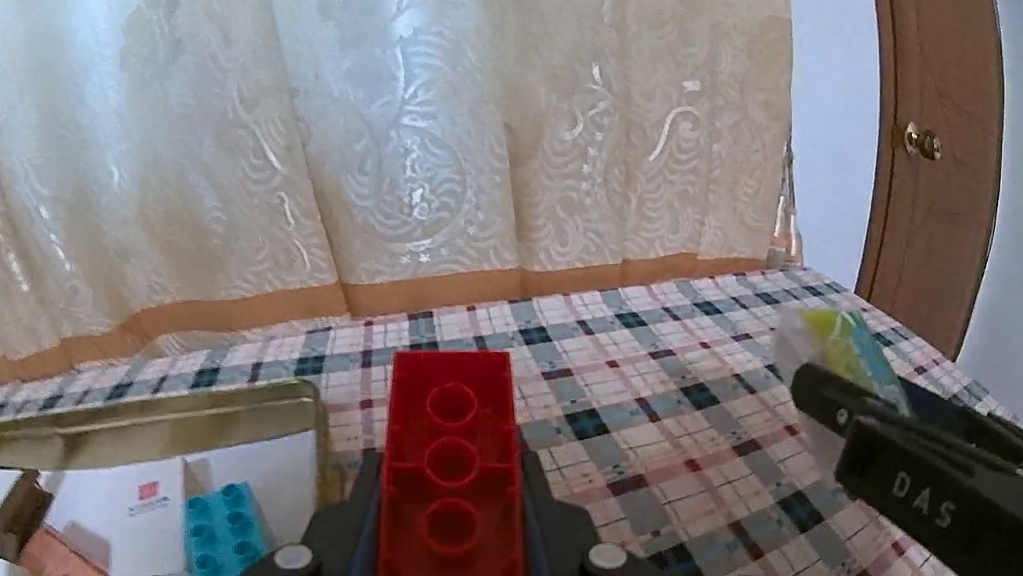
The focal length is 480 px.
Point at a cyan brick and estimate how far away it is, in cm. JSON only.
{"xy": [226, 528], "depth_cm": 15.8}
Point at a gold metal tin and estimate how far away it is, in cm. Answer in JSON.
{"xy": [167, 423], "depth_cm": 23.2}
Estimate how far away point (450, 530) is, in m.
0.101
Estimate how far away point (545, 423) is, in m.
0.272
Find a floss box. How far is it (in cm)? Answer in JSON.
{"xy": [848, 344], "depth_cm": 14.9}
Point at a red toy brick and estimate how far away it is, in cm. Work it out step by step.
Location: (453, 477)
Endpoints: (381, 475), (521, 475)
Size in the image = 521 - 381 = 140 px
True size ~ 3.2 cm
Distance from the camera = focal length * true size / size in the image = 480 * 3.2 / 140 = 11.0 cm
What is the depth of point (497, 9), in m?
0.292
